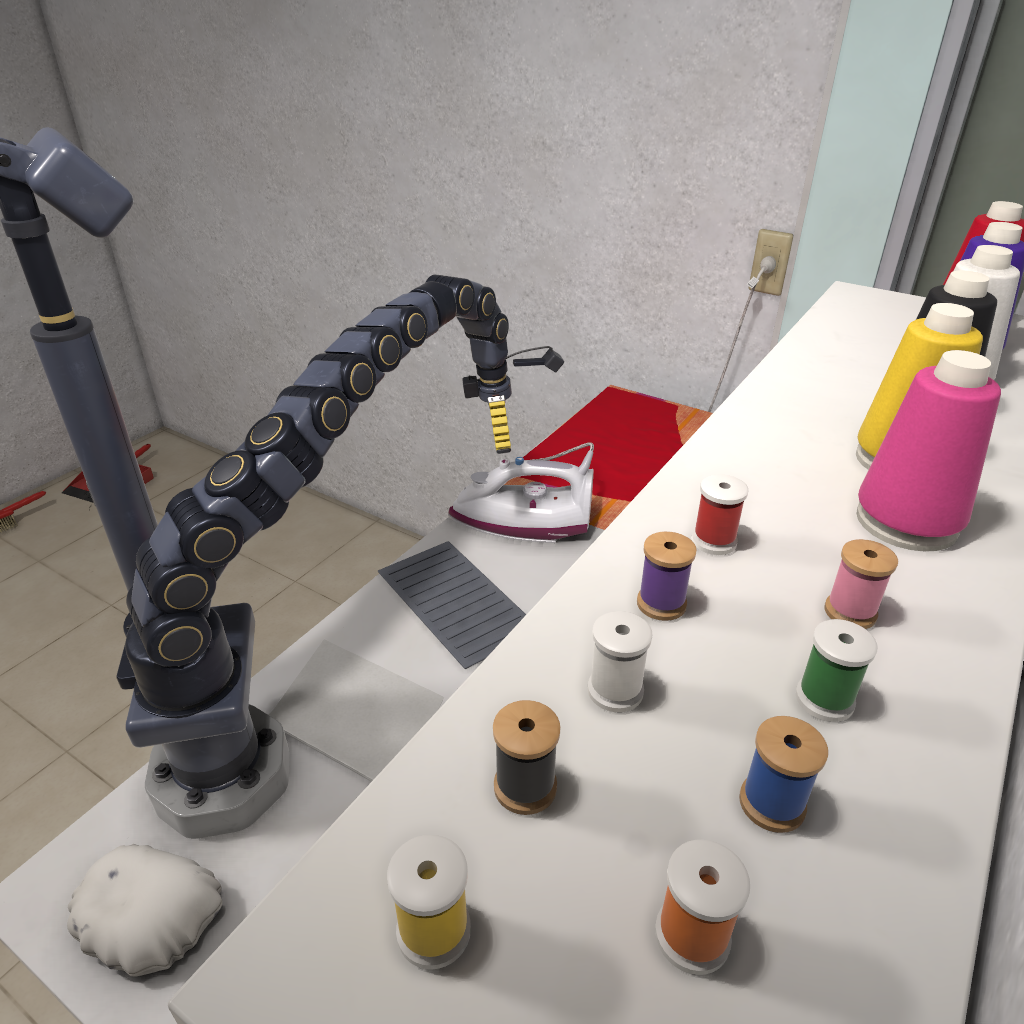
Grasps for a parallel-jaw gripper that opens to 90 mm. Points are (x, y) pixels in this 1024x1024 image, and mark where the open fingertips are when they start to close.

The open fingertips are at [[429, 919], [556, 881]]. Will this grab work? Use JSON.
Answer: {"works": false, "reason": "finger_hits_object"}

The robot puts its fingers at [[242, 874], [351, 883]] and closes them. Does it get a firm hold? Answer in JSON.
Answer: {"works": false, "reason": "misses"}

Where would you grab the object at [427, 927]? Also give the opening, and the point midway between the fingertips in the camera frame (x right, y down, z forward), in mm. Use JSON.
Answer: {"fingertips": [[363, 929], [497, 903]], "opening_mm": 50, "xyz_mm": [-30, 149, 288]}

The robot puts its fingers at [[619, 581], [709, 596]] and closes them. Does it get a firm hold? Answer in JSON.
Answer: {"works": true}

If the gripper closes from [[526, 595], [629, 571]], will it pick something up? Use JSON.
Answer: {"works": false, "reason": "finger_hits_object"}

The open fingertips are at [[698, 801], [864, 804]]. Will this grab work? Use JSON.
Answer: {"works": true}

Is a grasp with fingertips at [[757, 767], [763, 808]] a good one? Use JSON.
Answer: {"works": false, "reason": "too_narrow"}

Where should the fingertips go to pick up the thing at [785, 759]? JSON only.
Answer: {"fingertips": [[719, 764], [837, 814]]}

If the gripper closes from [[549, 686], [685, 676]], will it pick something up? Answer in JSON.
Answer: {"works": true}

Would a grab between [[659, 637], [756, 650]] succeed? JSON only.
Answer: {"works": false, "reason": "misses"}

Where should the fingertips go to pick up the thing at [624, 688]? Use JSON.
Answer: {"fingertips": [[567, 668], [666, 683]]}

